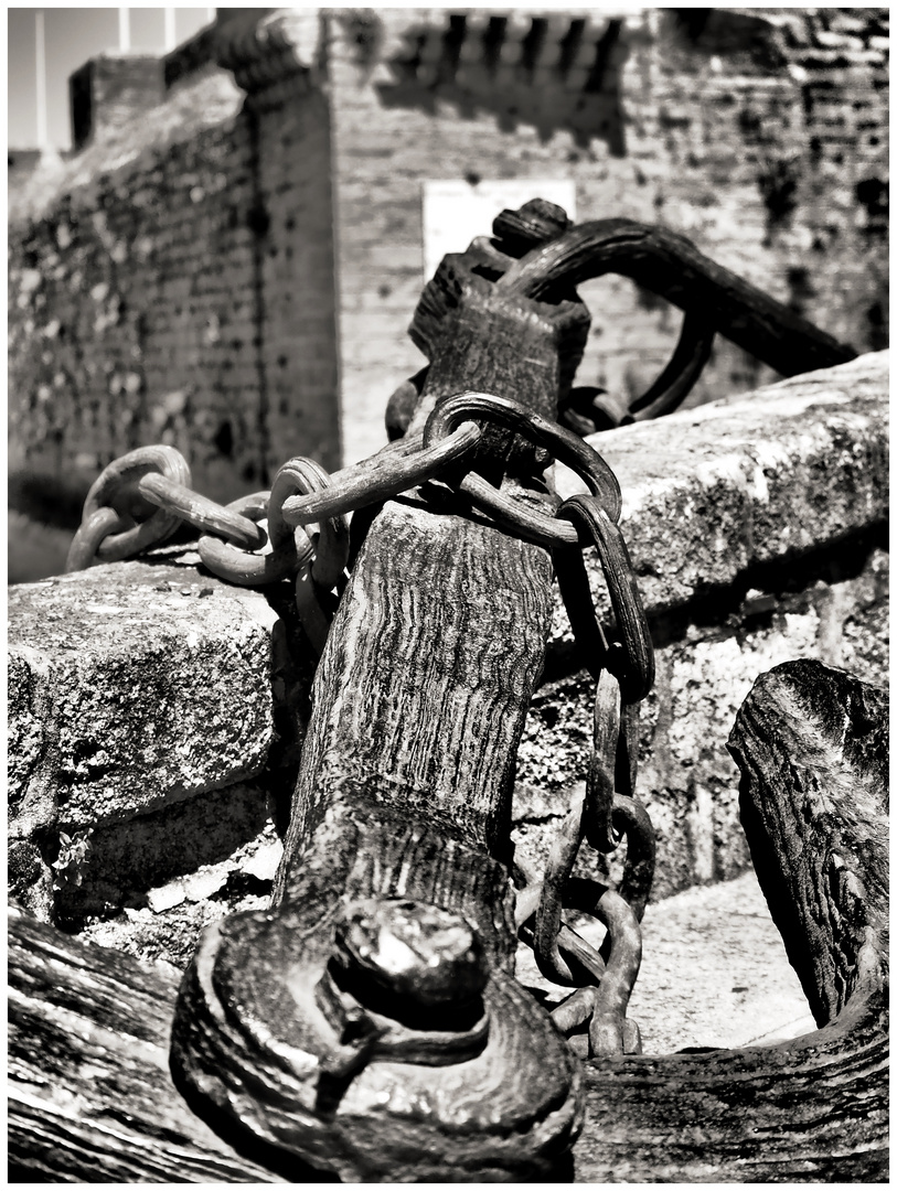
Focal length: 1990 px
Depth reading at the metal ring at [621, 597]?
A. 425 cm
B. 222 cm
Answer: B
Along the viewing direction, how far away is point [766, 612]?
A. 85 cm
B. 164 cm
C. 319 cm
D. 618 cm
Answer: C
distance point [243, 565] and the metal ring at [621, 597]
A. 63 cm
B. 15 cm
C. 31 cm
Answer: A
How far from point [301, 631] is point [177, 819]?
A. 19 cm
B. 29 cm
Answer: B
How far into the scene is point [243, 565], counting from the camera?
A. 72 cm
B. 264 cm
C. 503 cm
D. 138 cm
Answer: B
How far does point [177, 819] lie from the point of view of this shot?
A. 125 cm
B. 63 cm
C. 250 cm
D. 31 cm
Answer: C
Guess how far point [301, 631] is from the lens.
A. 258 cm
B. 124 cm
Answer: A
